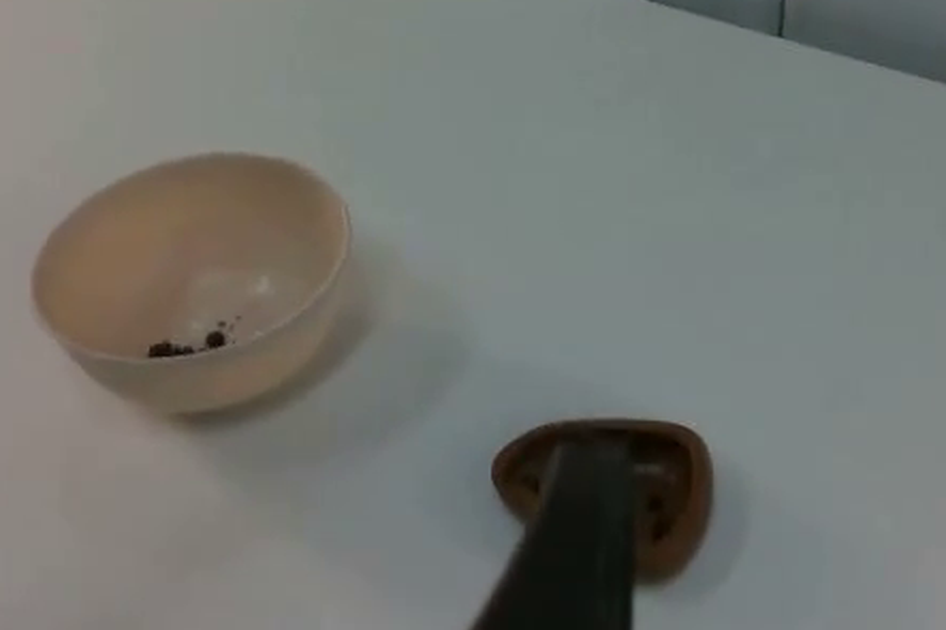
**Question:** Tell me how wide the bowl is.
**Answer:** Roughly 137 mm.

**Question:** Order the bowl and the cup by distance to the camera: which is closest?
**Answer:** The cup sits closer.

